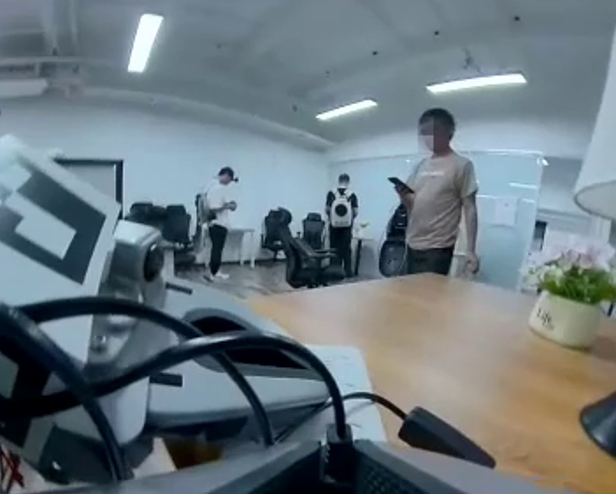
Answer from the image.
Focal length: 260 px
Give me the range from the camera to the point located at (336, 466).

About 8cm.

What's the range from the camera to the surface at (481, 159)?

Looks like 354cm.

Let me know the depth of the surface at (181, 94).

426cm.

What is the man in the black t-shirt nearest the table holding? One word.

Phone, though his t-shirt is beige rather than black.

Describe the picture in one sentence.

A wide-angle view across a wooden table with black cables, grey equipment and a potted plant shows three people standing in a white-walled office with black chairs.

